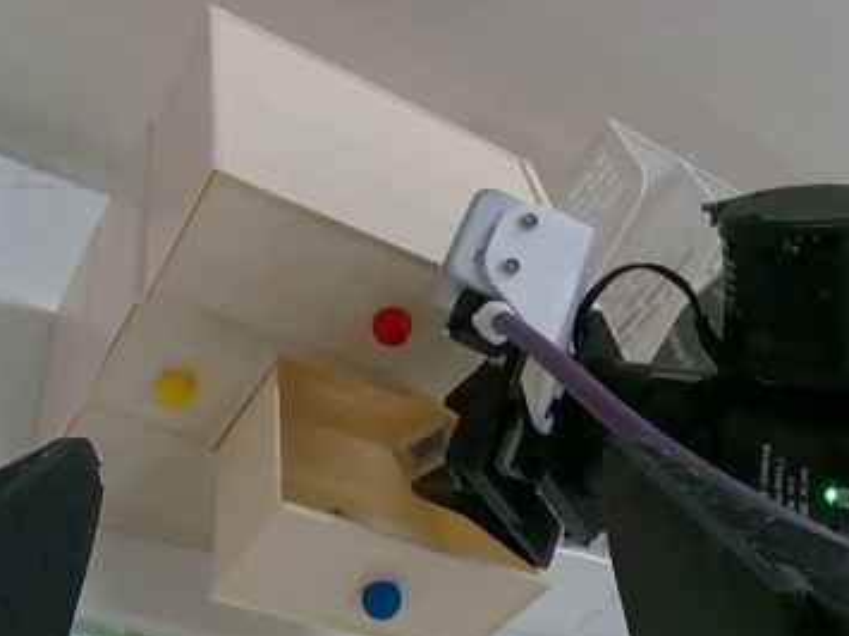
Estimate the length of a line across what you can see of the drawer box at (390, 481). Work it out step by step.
Actual span ≈ 12.9 cm
Edges: (356, 631), (410, 395)
Span in pixels = √((410 - 356)² + (631 - 395)²) = 242 px
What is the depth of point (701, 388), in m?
0.335
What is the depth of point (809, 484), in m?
0.308
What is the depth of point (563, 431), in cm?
34.7
